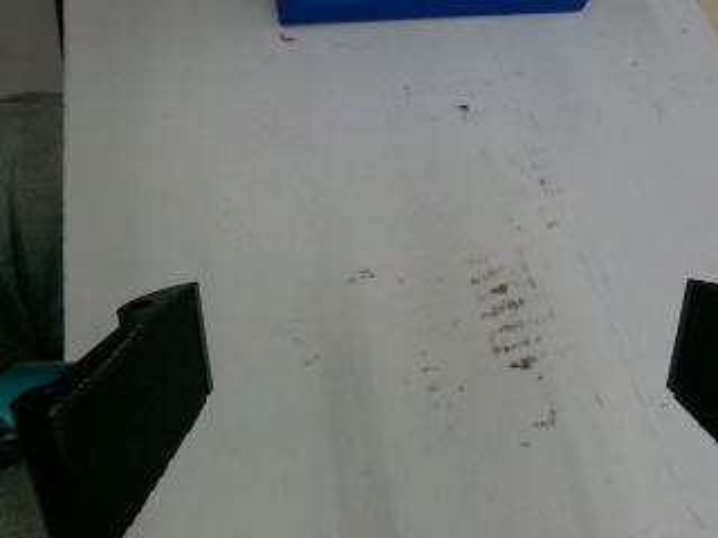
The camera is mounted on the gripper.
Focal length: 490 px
which of pixel (117, 252) and pixel (63, 28) does the camera see from farther away Pixel (63, 28).
Let me know the depth of pixel (456, 444). 10.1 in.
What distance separates pixel (687, 460) from the camera? 10.2 in.
Please estimate how far pixel (310, 319) lies from pixel (687, 460). 8.8 in.
How long would a straight line from pixel (447, 227) to pixel (456, 444) be? 5.1 in.
For this image, determine the depth of pixel (310, 319). 10.9 in.
What's the length of the vector from pixel (117, 252) to pixel (63, 28)? 7.0 in.
How far does the camera sit from pixel (447, 227)? 12.0 in.
